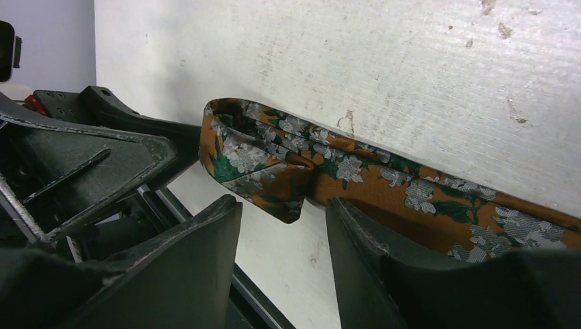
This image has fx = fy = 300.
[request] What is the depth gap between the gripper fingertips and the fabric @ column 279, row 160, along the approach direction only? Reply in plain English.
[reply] The forward offset of the fabric @ column 279, row 160 from the gripper's fingertips along the gripper's axis is 0.016 m.
